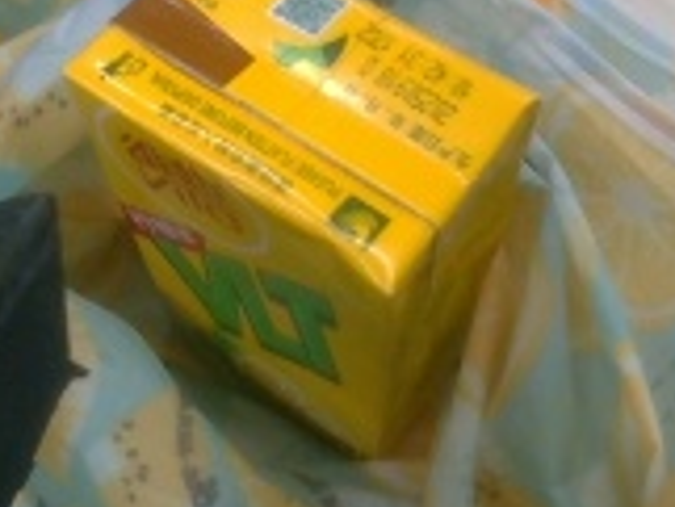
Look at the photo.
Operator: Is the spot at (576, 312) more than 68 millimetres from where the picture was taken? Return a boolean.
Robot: True
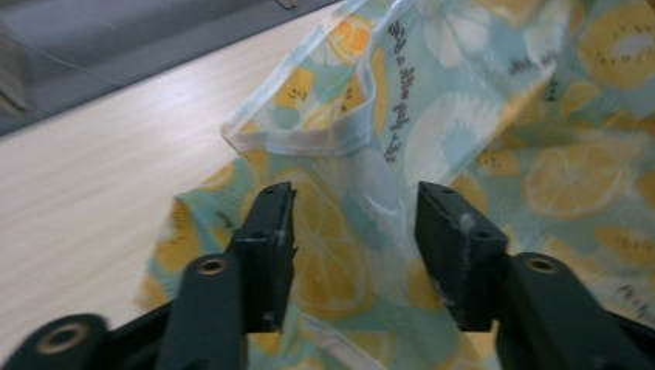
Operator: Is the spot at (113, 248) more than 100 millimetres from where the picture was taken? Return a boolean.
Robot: True
